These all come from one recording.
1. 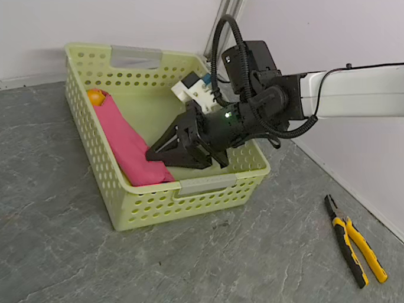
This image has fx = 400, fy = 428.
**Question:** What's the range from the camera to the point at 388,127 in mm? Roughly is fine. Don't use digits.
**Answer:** Seven hundred eight millimetres

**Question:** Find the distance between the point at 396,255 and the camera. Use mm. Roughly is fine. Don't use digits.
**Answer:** Six hundred sixty-five millimetres

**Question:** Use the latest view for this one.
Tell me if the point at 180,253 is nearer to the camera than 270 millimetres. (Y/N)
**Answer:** N

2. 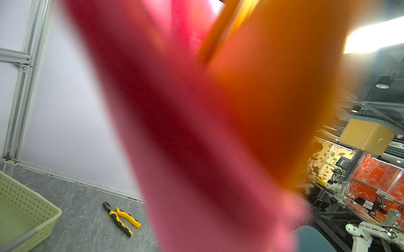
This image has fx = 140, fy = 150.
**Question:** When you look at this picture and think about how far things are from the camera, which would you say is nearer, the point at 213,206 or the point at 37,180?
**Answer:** The point at 213,206

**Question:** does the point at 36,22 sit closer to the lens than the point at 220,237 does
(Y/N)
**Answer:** N

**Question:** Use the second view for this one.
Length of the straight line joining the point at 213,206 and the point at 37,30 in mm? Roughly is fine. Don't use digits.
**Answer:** Eight hundred forty-six millimetres

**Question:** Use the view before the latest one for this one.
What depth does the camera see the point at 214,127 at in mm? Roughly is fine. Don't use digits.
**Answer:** Six hundred ten millimetres

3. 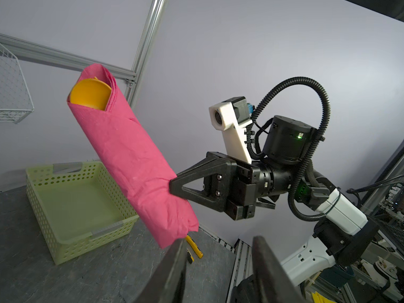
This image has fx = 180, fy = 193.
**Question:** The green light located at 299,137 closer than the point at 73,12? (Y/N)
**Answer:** Y

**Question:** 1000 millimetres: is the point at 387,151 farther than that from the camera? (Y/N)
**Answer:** N

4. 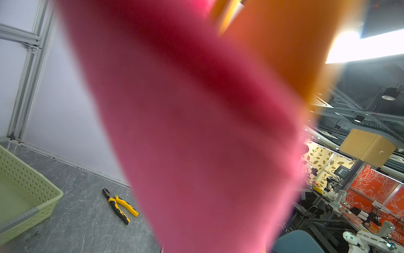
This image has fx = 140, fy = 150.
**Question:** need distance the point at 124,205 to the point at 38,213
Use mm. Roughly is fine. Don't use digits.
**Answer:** Two hundred forty-three millimetres

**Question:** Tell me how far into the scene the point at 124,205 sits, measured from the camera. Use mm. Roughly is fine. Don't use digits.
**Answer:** Five hundred seventy-four millimetres

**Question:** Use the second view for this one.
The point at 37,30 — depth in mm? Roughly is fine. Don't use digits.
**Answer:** Five hundred twenty-three millimetres

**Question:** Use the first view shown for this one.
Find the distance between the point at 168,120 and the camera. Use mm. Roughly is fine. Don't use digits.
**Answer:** Seven hundred fifty-nine millimetres

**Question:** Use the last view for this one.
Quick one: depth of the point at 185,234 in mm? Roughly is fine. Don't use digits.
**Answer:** Sixty-five millimetres

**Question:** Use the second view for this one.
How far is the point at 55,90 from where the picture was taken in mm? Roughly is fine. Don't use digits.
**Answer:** Five hundred ninety-three millimetres

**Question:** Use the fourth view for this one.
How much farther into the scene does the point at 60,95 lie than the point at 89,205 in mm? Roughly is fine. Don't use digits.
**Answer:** Ninety-four millimetres

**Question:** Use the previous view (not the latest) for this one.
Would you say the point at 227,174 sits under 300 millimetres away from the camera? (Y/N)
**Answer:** Y

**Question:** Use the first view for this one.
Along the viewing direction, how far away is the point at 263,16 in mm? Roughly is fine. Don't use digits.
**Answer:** Eight hundred eighty millimetres

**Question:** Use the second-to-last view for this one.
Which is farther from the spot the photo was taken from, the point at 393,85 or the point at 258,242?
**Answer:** The point at 393,85

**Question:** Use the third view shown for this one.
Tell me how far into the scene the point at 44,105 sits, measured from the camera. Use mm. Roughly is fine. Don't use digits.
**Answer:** Five hundred eighty millimetres

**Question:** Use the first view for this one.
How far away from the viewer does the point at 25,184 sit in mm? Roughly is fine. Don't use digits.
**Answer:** Six hundred six millimetres

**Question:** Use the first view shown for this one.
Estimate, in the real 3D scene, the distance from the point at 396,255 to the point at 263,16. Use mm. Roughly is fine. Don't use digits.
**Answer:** Five hundred forty-nine millimetres

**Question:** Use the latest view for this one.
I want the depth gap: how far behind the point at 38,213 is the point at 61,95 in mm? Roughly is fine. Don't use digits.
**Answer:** Two hundred thirty-two millimetres

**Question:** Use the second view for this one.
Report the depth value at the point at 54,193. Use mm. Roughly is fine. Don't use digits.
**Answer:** Five hundred forty-one millimetres

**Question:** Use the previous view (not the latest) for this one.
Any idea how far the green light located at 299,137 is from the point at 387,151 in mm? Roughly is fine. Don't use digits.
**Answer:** Five hundred seventy-four millimetres

